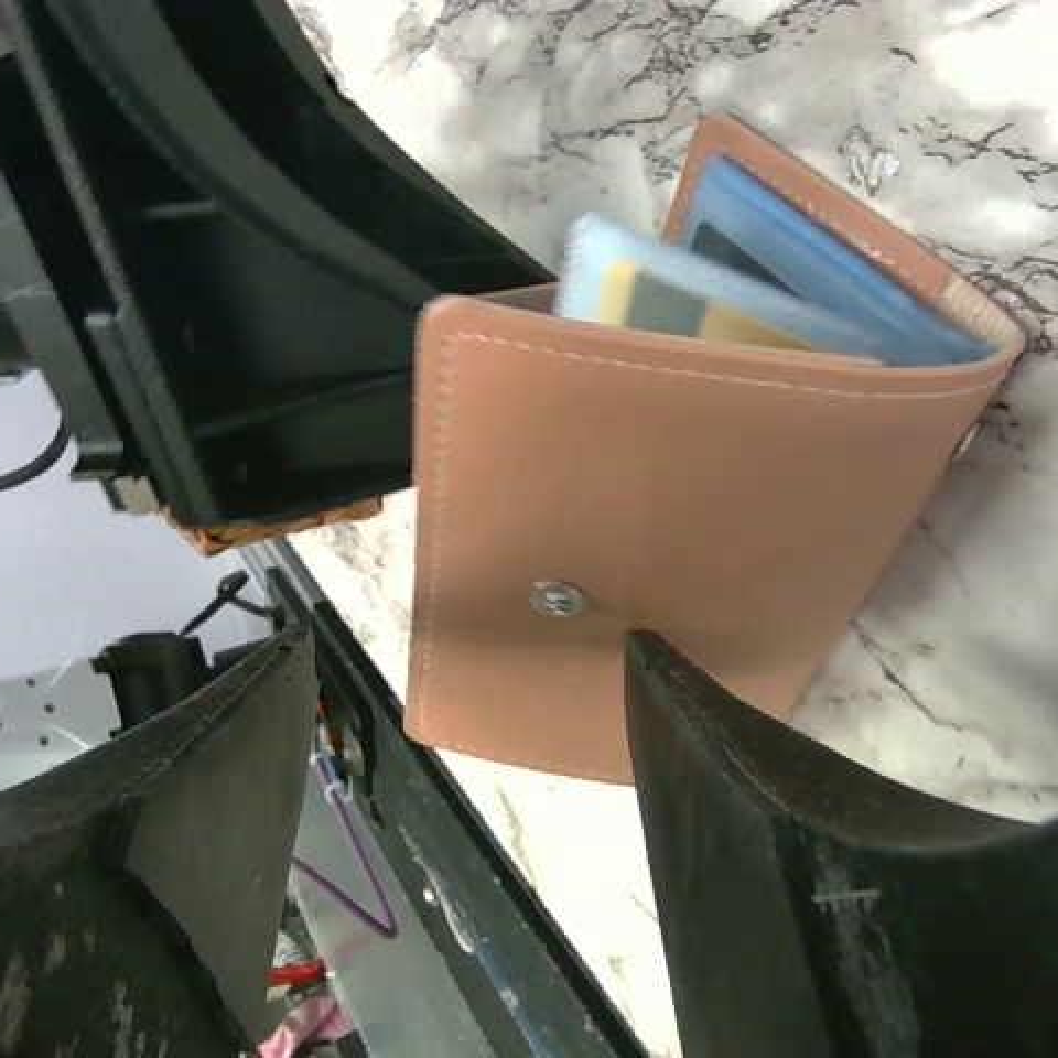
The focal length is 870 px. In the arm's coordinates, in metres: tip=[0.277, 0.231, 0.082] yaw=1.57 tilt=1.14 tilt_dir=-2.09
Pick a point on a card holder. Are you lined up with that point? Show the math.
Card holder: at (618, 479)
Where the gripper would land, going straight down: (479, 644)
Error right in the picture: about 0.023 m
Error up in the picture: about 0.034 m
Picture right, in the arm's axes = (cos(yaw), sin(yaw)) = (cos(1.57), sin(1.57)) = (0.001, 1.000)
Picture up, in the arm's axes = (-sin(yaw), cos(yaw)) = (-1.000, 0.001)
Move = error right * picture right + error up * picture up = 0.023 * (0.001, 1.000) + 0.034 * (-1.000, 0.001) = (-0.034, 0.023) m
Goal = tip + move = (0.277, 0.231) + (-0.034, 0.023) = (0.243, 0.254) m
Length of the move = sqrt((-0.034)^2 + 0.023^2) = 0.041 m
Lined up (within 0.02 m)? 0.041 >= 0.02, so no
